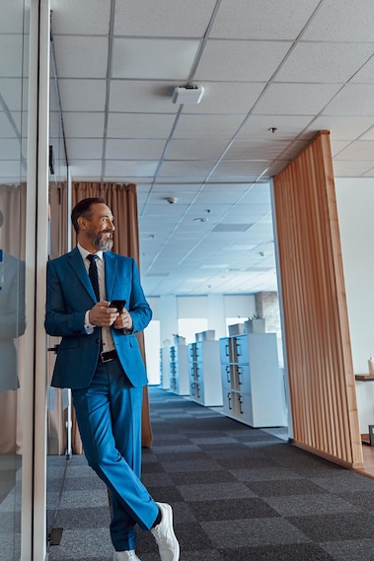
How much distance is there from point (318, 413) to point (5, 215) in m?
3.80

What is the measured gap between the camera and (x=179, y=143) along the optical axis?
472 centimetres

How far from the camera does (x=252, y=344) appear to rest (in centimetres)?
664

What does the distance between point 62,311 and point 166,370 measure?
13125 millimetres

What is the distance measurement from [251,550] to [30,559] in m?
0.97

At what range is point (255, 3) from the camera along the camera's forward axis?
9.61 feet

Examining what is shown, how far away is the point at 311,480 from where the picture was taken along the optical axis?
3678 mm

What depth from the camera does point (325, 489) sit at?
3419mm

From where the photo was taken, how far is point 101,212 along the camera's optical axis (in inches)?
91.0

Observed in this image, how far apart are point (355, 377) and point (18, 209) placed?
407cm

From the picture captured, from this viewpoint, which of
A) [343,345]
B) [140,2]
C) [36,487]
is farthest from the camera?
[343,345]

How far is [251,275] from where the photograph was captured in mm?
12860

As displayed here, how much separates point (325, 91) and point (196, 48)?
1.14 meters

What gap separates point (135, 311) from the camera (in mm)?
2291

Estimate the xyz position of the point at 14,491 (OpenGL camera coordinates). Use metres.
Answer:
(-0.63, -0.77, -1.85)

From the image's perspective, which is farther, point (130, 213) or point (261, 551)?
point (130, 213)

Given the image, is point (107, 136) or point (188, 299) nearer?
point (107, 136)

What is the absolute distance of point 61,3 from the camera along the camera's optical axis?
284 centimetres

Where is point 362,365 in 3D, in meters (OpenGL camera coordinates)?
(1.88, -0.91, -5.51)

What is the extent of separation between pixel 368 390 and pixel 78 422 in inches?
163

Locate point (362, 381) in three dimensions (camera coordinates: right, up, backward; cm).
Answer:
(173, -99, -508)

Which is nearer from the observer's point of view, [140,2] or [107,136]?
[140,2]

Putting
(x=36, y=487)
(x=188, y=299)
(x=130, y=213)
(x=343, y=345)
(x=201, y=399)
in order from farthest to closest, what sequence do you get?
(x=188, y=299), (x=201, y=399), (x=130, y=213), (x=343, y=345), (x=36, y=487)
